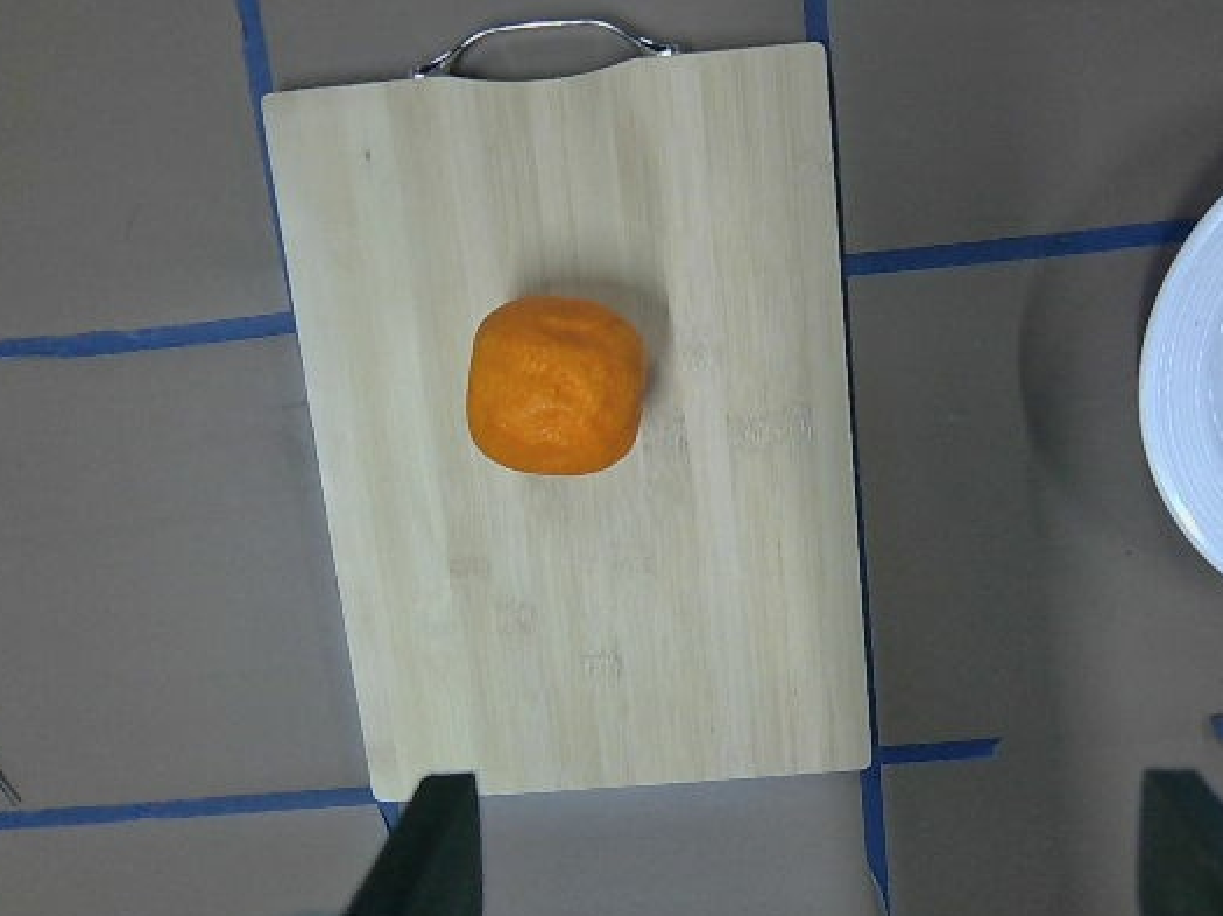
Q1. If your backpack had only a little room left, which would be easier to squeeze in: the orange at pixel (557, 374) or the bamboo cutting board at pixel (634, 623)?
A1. the orange

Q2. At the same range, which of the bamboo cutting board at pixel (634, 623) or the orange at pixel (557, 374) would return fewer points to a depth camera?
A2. the orange

